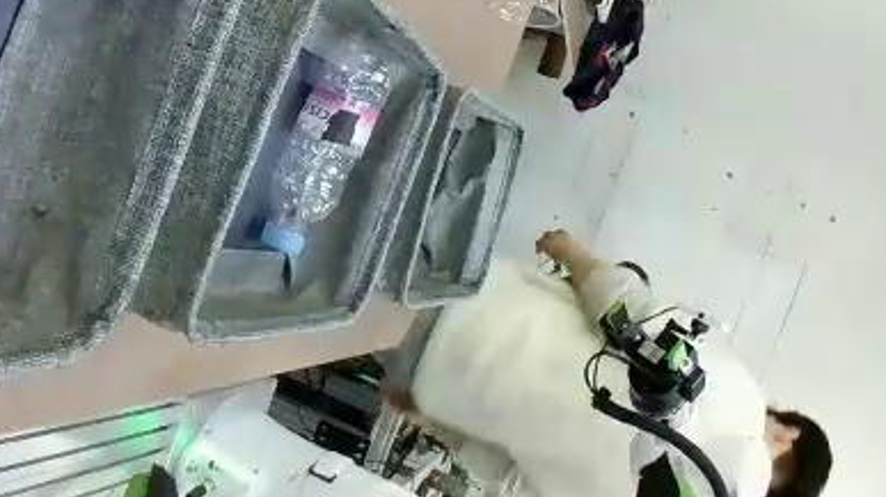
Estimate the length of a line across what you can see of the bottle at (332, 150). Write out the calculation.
Actual size ≈ 5.2 cm
Edges: (289, 137), (357, 159)
Apparent size = √((357 - 289)² + (159 - 137)²) = 71 px
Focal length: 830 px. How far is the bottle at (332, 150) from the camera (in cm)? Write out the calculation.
Distance from the camera = focal length × actual size / apparent size = 830 × 5.2 / 71 = 60.8 cm
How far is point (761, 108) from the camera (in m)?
3.377
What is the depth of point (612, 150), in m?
3.609
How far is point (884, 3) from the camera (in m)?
2.573
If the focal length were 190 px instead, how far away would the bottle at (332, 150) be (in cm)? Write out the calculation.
Distance from the camera = focal length × actual size / apparent size = 190 × 5.2 / 71 = 13.9 cm
